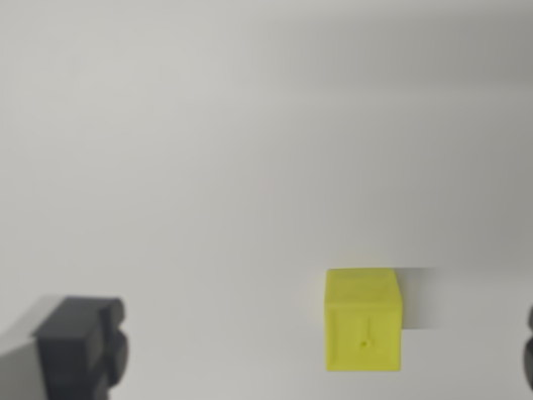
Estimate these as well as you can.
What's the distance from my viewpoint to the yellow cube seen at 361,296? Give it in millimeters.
Roughly 360 mm from the viewpoint.
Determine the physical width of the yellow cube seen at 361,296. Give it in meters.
Around 0.052 m across.
